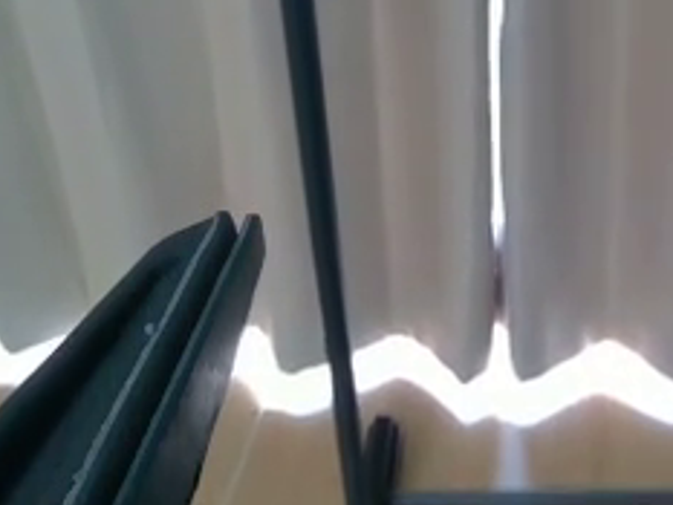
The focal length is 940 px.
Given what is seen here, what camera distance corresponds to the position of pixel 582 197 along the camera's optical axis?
39.52 inches

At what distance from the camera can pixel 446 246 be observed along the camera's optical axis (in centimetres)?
108.8

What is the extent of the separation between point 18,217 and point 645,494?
82.9cm

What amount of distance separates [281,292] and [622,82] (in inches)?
19.41

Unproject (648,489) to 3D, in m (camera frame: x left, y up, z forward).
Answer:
(-0.342, -0.262, 0.989)

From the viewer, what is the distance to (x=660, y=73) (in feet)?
2.929

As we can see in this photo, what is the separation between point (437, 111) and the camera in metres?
1.006

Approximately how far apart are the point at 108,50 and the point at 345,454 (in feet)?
1.677

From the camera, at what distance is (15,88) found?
117.1 cm

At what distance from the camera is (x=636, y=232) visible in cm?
99.0

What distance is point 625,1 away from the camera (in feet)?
2.850

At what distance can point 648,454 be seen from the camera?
3.403 feet

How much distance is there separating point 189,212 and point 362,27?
32.1 cm

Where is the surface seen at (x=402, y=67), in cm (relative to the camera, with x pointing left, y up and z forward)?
(-7.3, 19.4, 99.7)

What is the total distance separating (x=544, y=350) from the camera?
1.123 m

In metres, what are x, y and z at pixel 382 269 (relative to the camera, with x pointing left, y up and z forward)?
(-0.060, -0.020, 1.147)

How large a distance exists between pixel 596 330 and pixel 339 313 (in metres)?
0.421

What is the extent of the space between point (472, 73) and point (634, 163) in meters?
0.192
